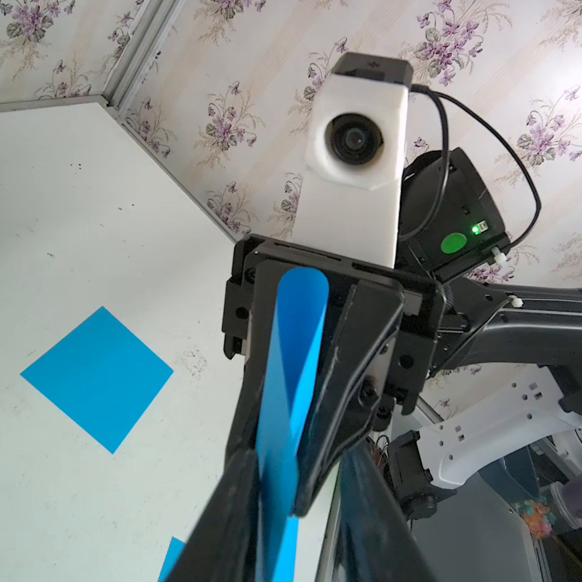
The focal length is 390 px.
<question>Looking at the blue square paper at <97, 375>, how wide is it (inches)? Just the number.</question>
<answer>4.7</answer>
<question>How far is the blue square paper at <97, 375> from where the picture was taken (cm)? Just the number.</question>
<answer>43.6</answer>
